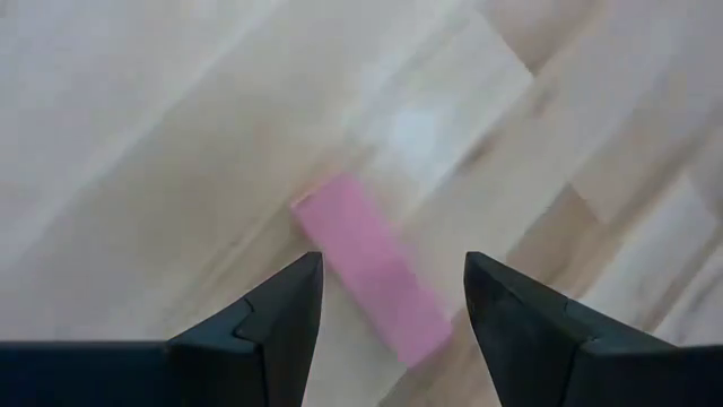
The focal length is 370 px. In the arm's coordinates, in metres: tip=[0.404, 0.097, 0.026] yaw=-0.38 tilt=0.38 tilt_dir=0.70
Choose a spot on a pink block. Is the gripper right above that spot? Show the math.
Pink block: pixel (345, 226)
Going straight down, the gripper lands at: (374, 254)
Offset right in the image ≈ -0.012 m
Offset up in the image ≈ 0.010 m
Image right, in the arm's axes = (cos(yaw), sin(yaw)) = (cos(-0.38), sin(-0.38)) = (0.929, -0.371)
Image up, in the arm's axes = (-sin(yaw), cos(yaw)) = (0.371, 0.929)
Move = offset right × image right + offset up × image up = -0.012 × (0.929, -0.371) + 0.010 × (0.371, 0.929) = (-0.007, 0.014) m
Goal = tip + move = (0.404, 0.097) + (-0.007, 0.014) = (0.397, 0.111) m
Length of the move = √((-0.007)² + 0.014²) = 0.016 m
Lined up (within 0.02 m)? 0.016 < 0.02, so yes
